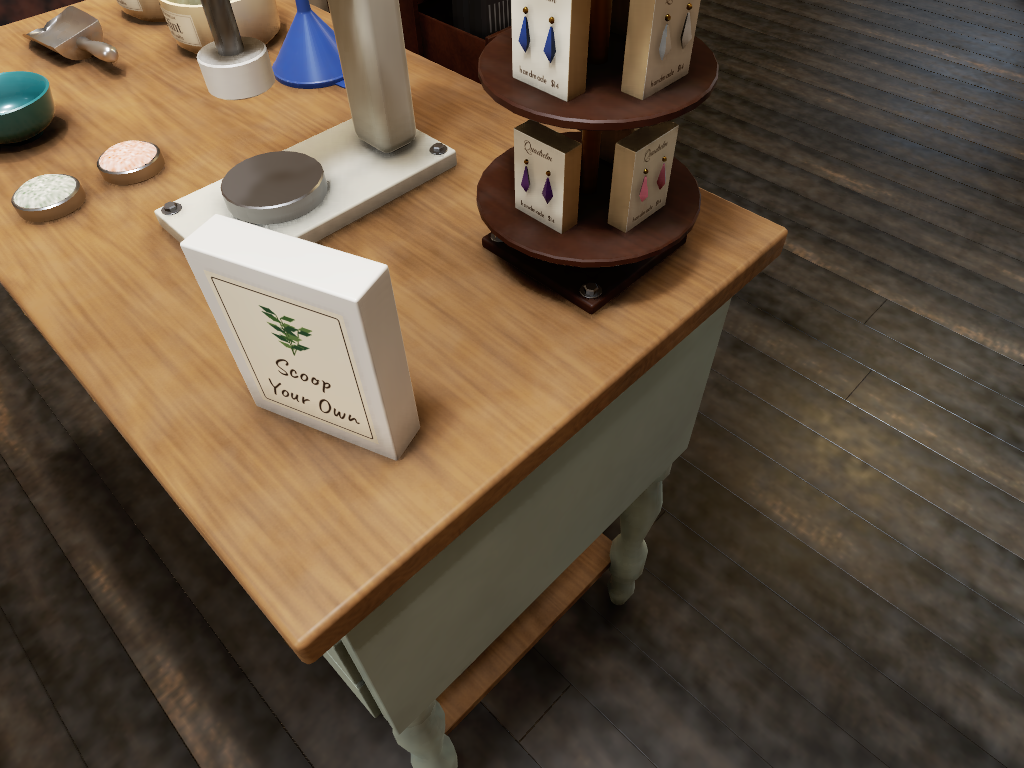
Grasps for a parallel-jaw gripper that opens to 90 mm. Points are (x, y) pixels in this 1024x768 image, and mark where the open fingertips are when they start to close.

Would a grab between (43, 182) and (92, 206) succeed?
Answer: Yes

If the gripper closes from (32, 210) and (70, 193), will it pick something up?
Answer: No

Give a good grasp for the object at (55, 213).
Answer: [[7, 218], [93, 187]]

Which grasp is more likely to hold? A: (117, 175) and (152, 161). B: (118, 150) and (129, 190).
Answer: B

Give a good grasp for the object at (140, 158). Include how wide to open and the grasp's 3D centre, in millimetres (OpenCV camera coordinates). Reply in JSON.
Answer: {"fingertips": [[93, 179], [172, 155]], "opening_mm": 85, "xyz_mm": [-415, -238, 765]}

